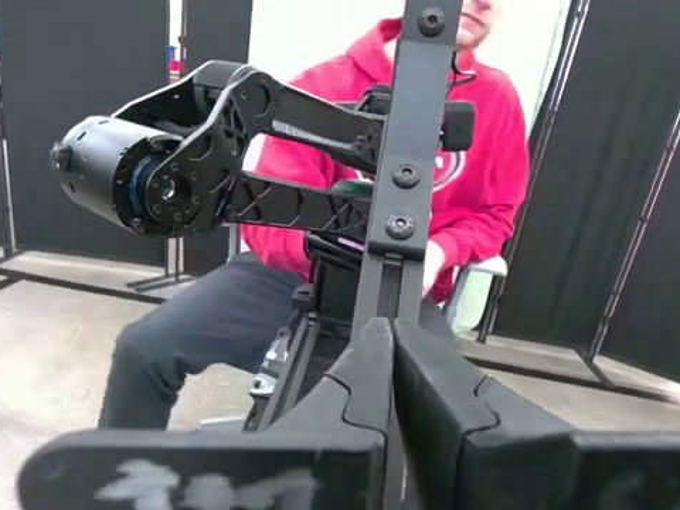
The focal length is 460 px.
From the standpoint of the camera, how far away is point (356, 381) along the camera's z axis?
7.1cm

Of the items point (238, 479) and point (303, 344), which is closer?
point (238, 479)

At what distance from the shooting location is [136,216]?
0.25 metres

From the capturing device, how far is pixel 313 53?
211.0 cm

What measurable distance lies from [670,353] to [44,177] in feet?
10.89

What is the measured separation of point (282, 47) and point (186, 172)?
2.07 metres

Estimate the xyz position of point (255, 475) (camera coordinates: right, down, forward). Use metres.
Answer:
(-0.006, 0.017, 0.035)

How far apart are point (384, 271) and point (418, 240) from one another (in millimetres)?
15

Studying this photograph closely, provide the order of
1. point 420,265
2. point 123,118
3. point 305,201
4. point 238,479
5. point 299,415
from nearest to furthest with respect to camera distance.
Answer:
1. point 238,479
2. point 299,415
3. point 420,265
4. point 123,118
5. point 305,201

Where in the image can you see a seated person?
(281,244)

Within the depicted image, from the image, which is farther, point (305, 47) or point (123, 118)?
point (305, 47)

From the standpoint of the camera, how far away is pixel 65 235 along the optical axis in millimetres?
2539

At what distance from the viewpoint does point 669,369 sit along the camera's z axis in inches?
87.23

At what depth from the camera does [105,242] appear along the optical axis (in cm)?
252.9

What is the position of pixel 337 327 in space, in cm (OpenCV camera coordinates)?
(-0.2, 7.5, 47.4)

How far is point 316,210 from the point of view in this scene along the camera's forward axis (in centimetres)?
40.8

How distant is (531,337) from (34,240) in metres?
2.78

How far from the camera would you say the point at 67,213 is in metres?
2.49
